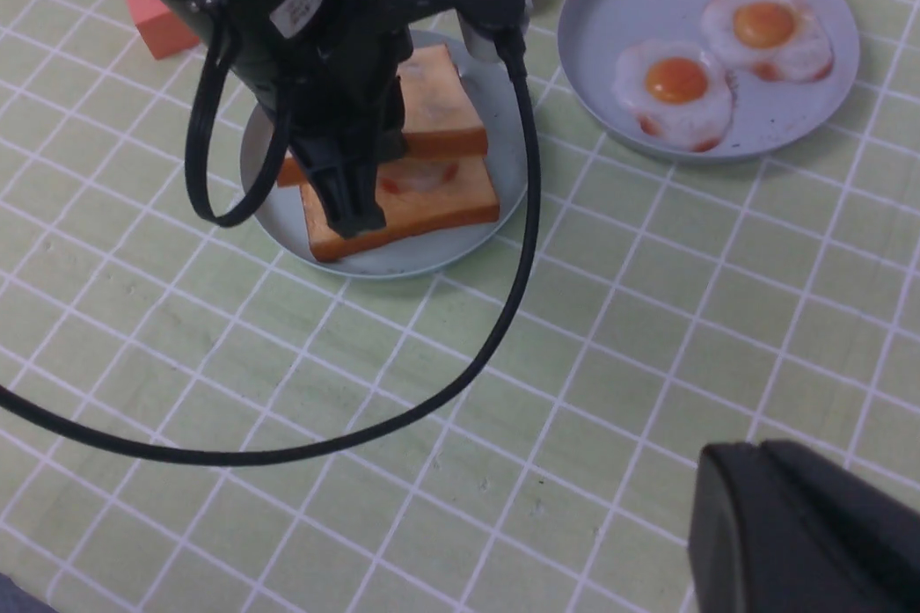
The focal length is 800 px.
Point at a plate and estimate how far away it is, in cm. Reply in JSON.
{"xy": [622, 11], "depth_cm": 54.7}
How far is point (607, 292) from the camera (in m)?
0.463
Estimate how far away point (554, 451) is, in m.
0.427
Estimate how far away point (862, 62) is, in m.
0.516
